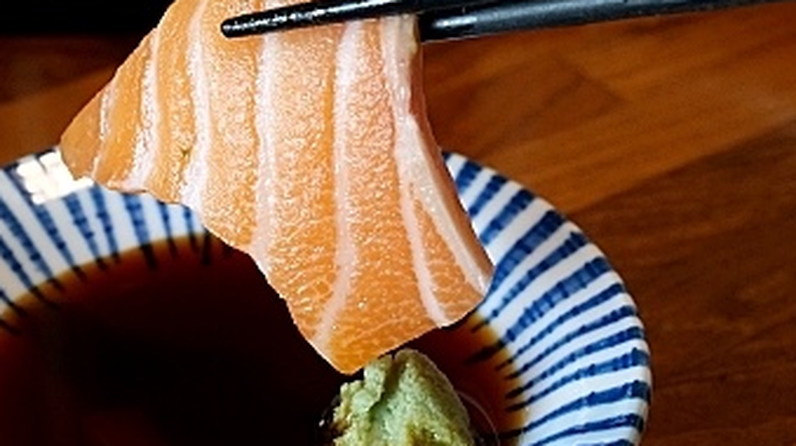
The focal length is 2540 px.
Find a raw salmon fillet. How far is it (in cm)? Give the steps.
Position in the image: (297, 146)
Opposite edges: (174, 1), (442, 325)
Size in the image = sqrt((442 - 174)^2 + (325 - 1)^2) = 420 px
True size ≈ 4.8 cm
Depth = focal length * true size / size in the image = 2540 * 4.8 / 420 = 29.0 cm
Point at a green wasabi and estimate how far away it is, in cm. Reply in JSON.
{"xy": [398, 437], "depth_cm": 29.9}
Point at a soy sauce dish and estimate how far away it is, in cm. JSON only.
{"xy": [198, 428], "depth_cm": 31.7}
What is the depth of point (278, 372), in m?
0.328
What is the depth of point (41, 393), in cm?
31.9
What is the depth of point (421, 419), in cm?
29.9
